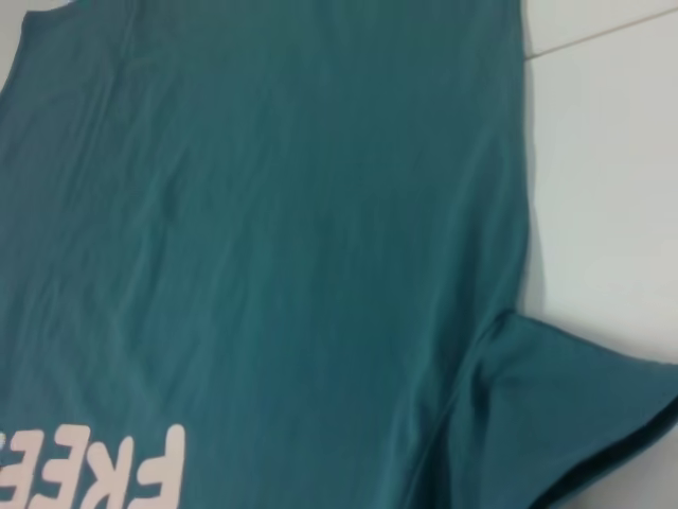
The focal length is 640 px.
distance point column 353, row 437 to point column 126, row 174 (metres):
0.286
farther from camera (point column 269, row 470 vs point column 603, row 339):
point column 269, row 470
camera proximity point column 480, row 157 vs point column 220, row 187:
point column 480, row 157
camera-to-point column 126, row 174 distance (metres):
0.471
point column 353, row 437 camera range (metres):
0.281
viewer distance to point column 245, row 419 (metres):
0.316
Distance (point column 220, row 187, point column 603, row 339) (metres):
0.252
